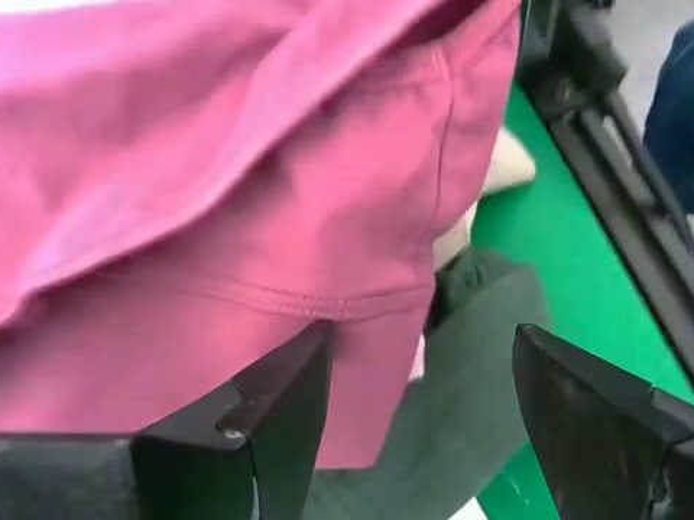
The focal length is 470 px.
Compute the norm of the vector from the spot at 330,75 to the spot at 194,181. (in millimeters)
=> 38
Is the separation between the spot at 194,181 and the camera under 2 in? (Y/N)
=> N
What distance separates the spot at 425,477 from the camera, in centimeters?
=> 12.8
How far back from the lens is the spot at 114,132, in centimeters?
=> 11.8
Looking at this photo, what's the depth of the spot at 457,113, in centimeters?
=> 10.9
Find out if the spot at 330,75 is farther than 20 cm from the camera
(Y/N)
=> N
